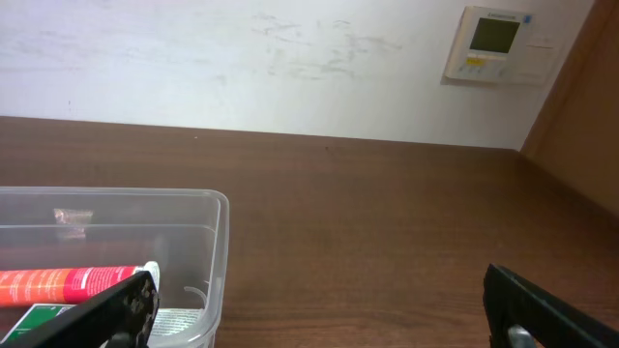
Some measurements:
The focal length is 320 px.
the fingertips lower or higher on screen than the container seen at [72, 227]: lower
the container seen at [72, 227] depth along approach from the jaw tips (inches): 5.8
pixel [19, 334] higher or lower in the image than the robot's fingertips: lower
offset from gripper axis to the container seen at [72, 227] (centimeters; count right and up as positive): -20.1, -8.1
